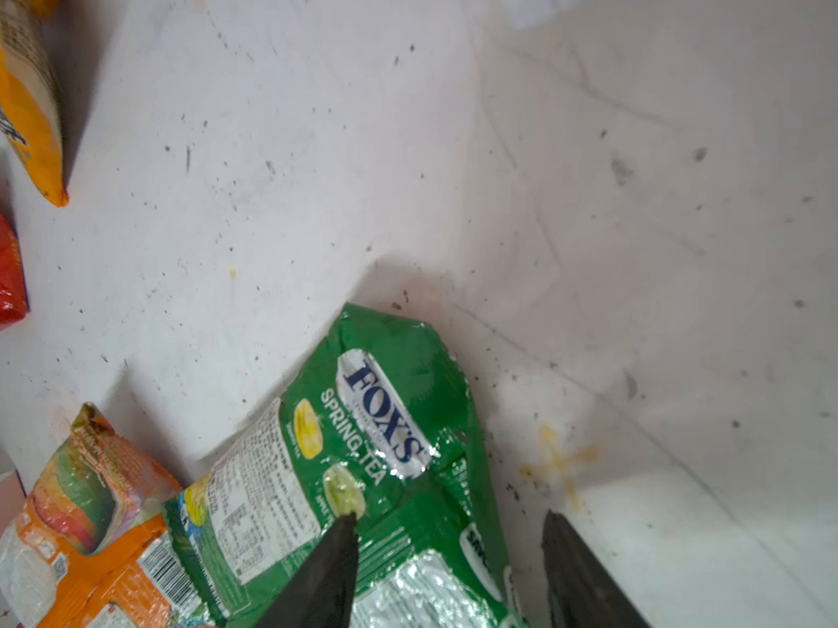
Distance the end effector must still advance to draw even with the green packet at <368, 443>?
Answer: Close to 0.023 metres.
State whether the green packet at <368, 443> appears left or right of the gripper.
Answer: I'm going with left.
